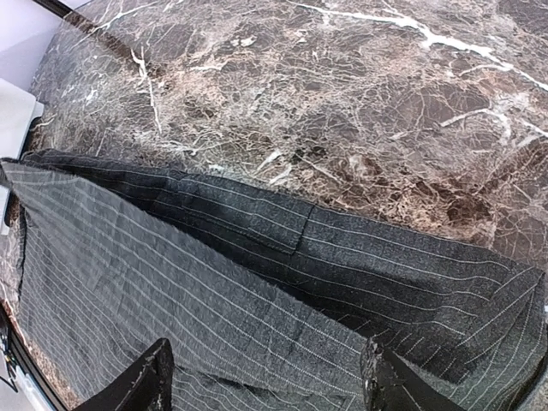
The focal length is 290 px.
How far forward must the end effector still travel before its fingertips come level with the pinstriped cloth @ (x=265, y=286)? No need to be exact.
8 cm
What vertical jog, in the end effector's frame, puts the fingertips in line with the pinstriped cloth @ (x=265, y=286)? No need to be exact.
3 cm down
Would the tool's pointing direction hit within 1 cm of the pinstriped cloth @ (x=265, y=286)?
no
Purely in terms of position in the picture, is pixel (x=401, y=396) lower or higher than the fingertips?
lower
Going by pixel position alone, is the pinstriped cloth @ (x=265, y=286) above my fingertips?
yes
